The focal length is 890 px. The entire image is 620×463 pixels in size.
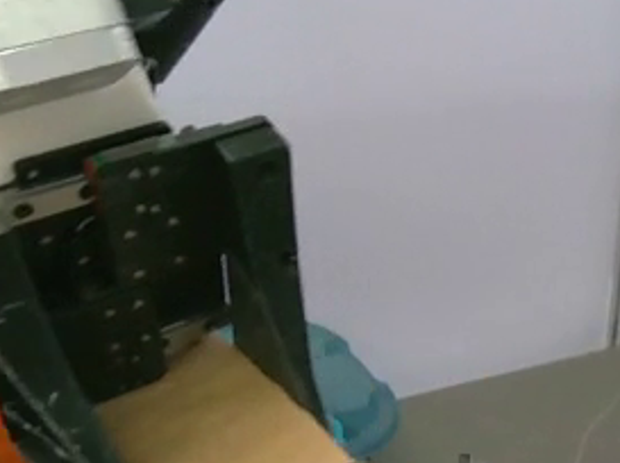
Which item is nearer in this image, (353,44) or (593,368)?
(353,44)

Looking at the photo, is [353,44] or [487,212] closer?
[353,44]

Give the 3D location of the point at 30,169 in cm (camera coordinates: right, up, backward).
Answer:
(-8.2, 1.7, -28.7)

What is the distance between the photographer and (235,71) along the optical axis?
78.2 centimetres

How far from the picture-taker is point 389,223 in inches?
34.02

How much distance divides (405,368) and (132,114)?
2.178 ft

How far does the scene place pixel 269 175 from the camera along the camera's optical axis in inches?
11.77

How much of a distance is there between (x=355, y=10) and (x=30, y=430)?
22.24 inches

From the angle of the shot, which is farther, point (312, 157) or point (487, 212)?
point (487, 212)

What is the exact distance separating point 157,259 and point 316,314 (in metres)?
0.561

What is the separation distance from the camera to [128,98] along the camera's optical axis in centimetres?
29.0

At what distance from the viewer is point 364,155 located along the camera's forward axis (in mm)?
837

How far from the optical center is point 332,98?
81.3cm

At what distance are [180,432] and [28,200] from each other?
89 mm

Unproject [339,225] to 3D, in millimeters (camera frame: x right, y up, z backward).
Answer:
(29, 4, -849)

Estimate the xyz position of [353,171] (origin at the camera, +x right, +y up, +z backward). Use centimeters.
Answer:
(4.2, 5.4, -83.8)

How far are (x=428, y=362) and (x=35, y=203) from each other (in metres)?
0.687

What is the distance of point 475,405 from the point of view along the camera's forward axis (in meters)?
0.841

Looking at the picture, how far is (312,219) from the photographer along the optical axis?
0.837 m

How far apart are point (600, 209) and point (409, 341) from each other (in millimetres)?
254

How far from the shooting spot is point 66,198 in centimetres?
28.9
